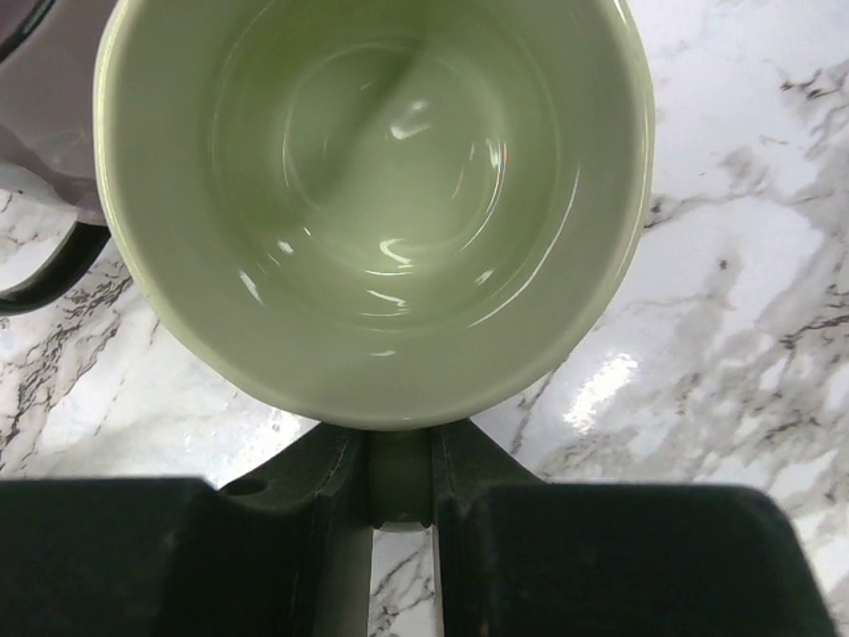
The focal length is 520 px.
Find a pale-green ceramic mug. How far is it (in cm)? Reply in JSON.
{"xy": [376, 202], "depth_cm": 15.3}
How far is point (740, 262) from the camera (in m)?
0.182
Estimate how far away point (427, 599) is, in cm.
17.6
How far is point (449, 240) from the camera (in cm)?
15.2
